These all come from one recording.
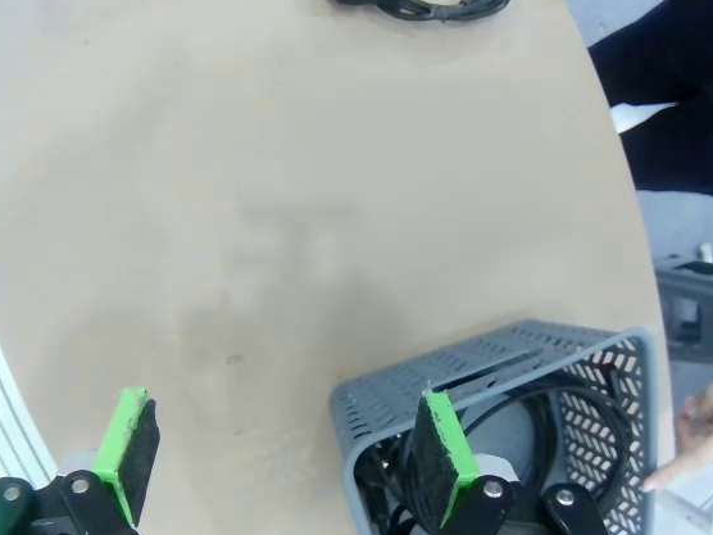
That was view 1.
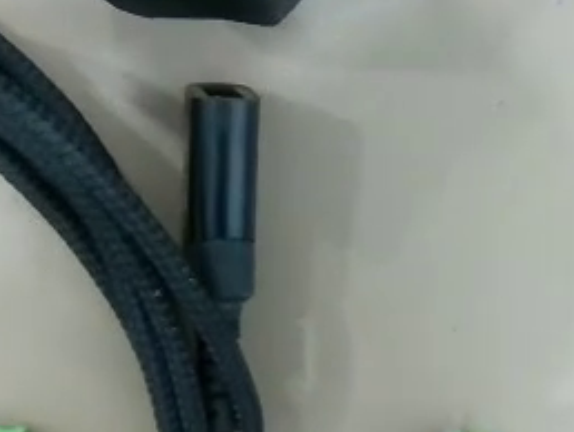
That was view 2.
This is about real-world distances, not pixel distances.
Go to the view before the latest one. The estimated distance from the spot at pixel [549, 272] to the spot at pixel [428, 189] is 13.5 cm.
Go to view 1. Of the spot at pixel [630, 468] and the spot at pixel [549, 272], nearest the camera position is the spot at pixel [630, 468].
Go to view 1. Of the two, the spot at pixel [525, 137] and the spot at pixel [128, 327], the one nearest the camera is the spot at pixel [128, 327].
